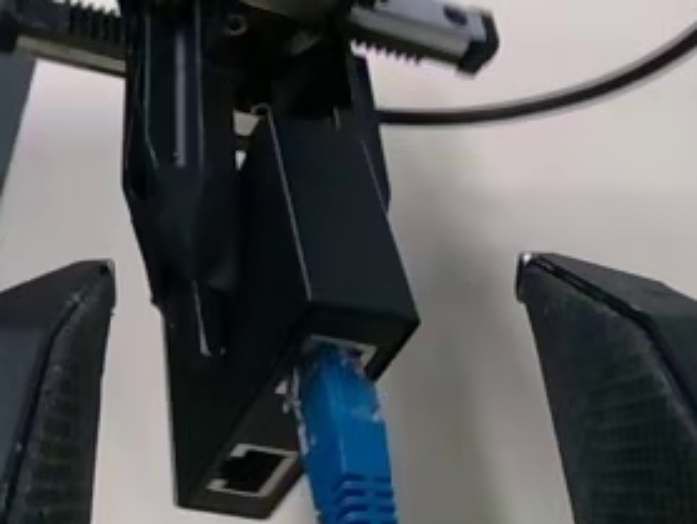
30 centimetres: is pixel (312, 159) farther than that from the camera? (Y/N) N
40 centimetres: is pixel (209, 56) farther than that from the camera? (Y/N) N
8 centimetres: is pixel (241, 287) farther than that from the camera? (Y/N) Y
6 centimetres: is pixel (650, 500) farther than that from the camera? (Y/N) Y
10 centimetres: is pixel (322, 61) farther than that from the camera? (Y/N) Y
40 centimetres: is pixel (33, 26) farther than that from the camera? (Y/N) N
